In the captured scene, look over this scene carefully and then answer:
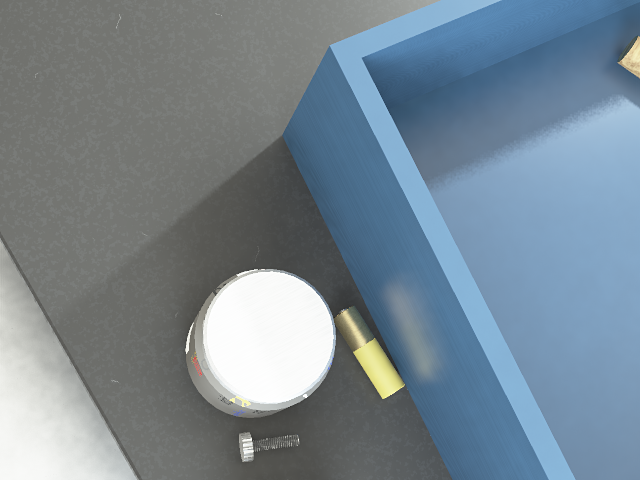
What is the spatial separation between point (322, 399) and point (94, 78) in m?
0.275

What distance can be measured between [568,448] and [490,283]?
128 millimetres

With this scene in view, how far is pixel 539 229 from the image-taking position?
2.747ft

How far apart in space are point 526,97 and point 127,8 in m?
0.302

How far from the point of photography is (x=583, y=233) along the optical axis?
843mm

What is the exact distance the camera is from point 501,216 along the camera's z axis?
834 mm

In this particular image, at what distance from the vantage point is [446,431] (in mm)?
755

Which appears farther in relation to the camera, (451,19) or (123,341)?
(123,341)

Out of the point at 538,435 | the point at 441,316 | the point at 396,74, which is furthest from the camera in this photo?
the point at 396,74

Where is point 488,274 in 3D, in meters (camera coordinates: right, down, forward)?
(0.121, 0.025, 0.822)

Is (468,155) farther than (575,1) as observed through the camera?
Yes

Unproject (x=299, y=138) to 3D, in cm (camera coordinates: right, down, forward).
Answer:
(-1.4, -7.0, 78.3)

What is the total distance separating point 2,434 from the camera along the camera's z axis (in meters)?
1.618

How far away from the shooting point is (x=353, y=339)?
77.9 cm

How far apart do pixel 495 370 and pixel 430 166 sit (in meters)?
0.236

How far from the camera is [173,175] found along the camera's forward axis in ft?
2.611

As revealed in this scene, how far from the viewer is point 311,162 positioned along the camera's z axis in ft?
2.561
